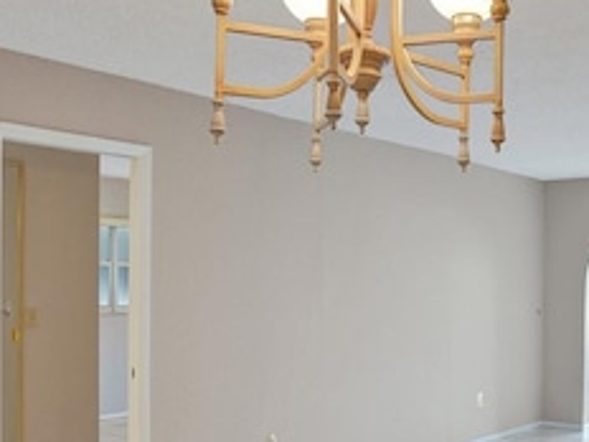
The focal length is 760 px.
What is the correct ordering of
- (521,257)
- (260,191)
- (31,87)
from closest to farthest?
(31,87) < (260,191) < (521,257)

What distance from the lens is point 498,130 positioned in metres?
1.71

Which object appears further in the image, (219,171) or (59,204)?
(59,204)

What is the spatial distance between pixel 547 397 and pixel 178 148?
472 cm

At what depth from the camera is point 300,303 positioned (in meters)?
5.03

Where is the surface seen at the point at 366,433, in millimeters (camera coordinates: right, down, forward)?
(537, 1553, 5433)

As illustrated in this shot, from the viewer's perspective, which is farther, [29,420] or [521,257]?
[521,257]

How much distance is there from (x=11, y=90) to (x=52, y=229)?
1717 mm

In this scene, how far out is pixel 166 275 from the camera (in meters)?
4.38

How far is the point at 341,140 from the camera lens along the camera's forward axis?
539cm

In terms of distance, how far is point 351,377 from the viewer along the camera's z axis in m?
5.33

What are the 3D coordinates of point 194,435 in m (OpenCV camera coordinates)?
(-0.54, 1.24, 4.45)

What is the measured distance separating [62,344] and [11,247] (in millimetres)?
703

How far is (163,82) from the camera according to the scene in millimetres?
4359

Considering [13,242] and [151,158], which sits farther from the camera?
[13,242]

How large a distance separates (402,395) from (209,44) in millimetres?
3212

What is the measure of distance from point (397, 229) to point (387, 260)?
258 mm

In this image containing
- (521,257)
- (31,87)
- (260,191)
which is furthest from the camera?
(521,257)

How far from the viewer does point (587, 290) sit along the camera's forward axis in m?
7.05

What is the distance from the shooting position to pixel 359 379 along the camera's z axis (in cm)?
539

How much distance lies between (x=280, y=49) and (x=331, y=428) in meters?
2.73

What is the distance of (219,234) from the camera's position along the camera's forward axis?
4640mm

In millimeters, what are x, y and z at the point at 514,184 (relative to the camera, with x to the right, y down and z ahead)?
(2086, -350, 6970)
